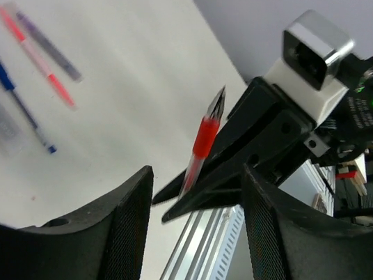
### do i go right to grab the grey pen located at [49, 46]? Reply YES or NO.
NO

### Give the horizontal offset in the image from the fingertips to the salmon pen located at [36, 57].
Left 7.9 inches

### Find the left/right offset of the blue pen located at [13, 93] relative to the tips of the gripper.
Left 8.2 inches

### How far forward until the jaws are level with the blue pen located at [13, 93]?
6.0 inches

